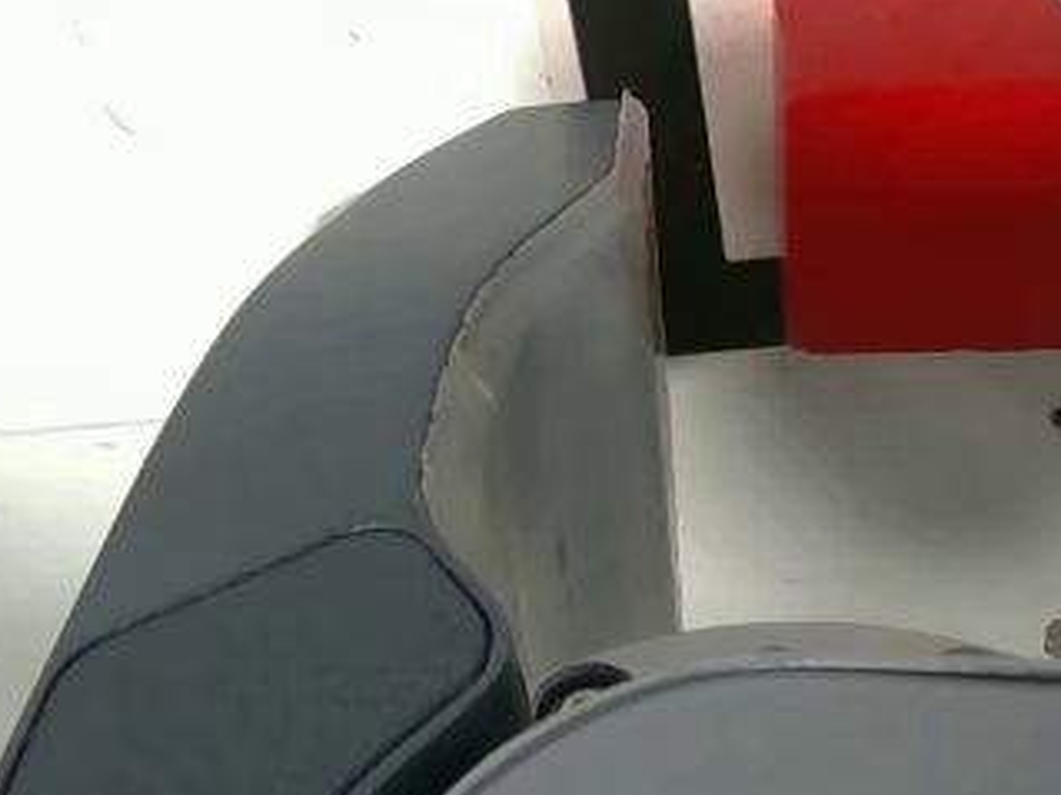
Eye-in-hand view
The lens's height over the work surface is 18.7 centimeters.
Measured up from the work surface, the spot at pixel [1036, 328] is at 4.0 centimeters.
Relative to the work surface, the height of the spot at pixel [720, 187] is 0.0 centimeters.
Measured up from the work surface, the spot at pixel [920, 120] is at 4.0 centimeters.
